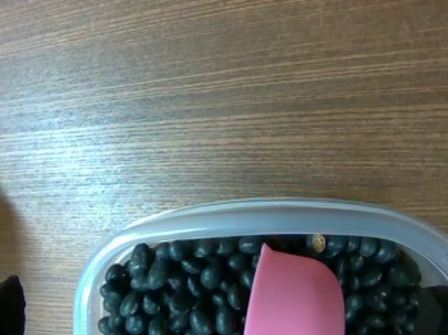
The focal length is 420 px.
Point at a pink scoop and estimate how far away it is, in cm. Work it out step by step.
Position in the image: (295, 324)
Opposite edges: (248, 313), (345, 322)
Size in pixels = sqrt((345 - 248)**2 + (322 - 313)**2) = 97 px
Real size ~ 3.6 cm
Distance = focal length * real size / size in pixels = 420 * 3.6 / 97 = 15.6 cm
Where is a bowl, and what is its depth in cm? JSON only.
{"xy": [260, 216], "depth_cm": 15.6}
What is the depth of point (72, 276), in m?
0.266
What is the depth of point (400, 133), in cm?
20.8
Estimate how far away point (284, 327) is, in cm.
14.2
